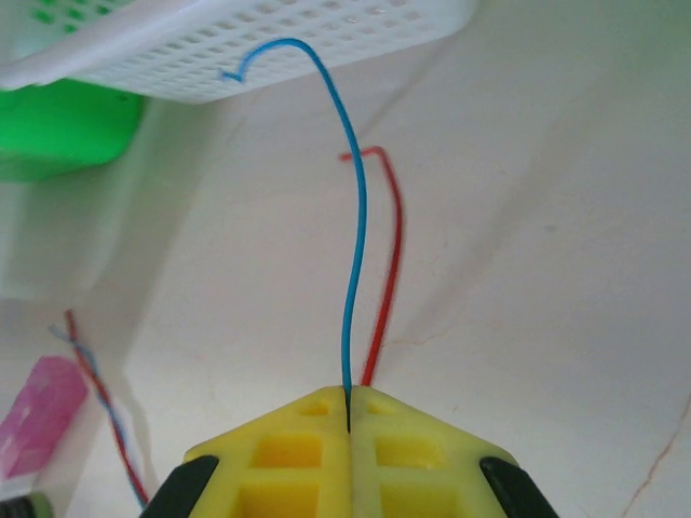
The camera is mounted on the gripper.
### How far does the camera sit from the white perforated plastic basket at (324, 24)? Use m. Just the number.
0.165

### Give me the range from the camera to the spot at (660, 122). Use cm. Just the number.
14.8

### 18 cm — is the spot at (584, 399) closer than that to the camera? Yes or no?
yes

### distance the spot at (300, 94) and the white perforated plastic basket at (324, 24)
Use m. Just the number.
0.079

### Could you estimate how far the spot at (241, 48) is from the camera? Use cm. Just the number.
18.6

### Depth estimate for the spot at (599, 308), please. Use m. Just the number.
0.148

